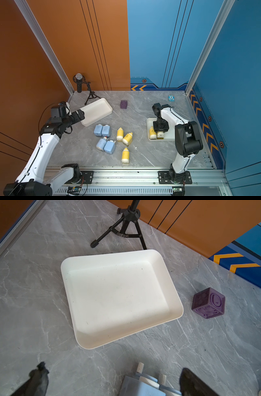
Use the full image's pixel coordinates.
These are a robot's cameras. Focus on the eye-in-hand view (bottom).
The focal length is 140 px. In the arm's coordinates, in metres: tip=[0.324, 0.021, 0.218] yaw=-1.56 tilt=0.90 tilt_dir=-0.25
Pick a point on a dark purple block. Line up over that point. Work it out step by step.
Dark purple block: pixel (208, 303)
Going straight down, the gripper lands at: (84, 364)
Error right in the picture ~ 0.309 m
Error up in the picture ~ 0.140 m
Picture right, in the arm's axes = (cos(yaw), sin(yaw)) = (cos(-1.56), sin(-1.56)) = (0.011, -1.000)
Picture up, in the arm's axes = (-sin(yaw), cos(yaw)) = (1.000, 0.011)
Move = error right * picture right + error up * picture up = 0.309 * (0.011, -1.000) + 0.140 * (1.000, 0.011) = (0.143, -0.307) m
Target = tip + move = (0.324, 0.021) + (0.143, -0.307) = (0.467, -0.286) m
Distance to move = sqrt(0.143**2 + (-0.307)**2) = 0.339 m
Already lined up (within 0.02 m)? 0.339 >= 0.02, so no
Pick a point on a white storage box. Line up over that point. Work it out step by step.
White storage box: pixel (114, 296)
Going straight down, the gripper lands at: (84, 364)
Error right in the picture ~ 0.062 m
Error up in the picture ~ 0.146 m
Picture right, in the arm's axes = (cos(yaw), sin(yaw)) = (cos(-1.56), sin(-1.56)) = (0.011, -1.000)
Picture up, in the arm's axes = (-sin(yaw), cos(yaw)) = (1.000, 0.011)
Move = error right * picture right + error up * picture up = 0.062 * (0.011, -1.000) + 0.146 * (1.000, 0.011) = (0.147, -0.060) m
Target = tip + move = (0.324, 0.021) + (0.147, -0.060) = (0.471, -0.039) m
Distance to move = sqrt(0.147**2 + (-0.060)**2) = 0.159 m
Already lined up (within 0.02 m)? 0.159 >= 0.02, so no
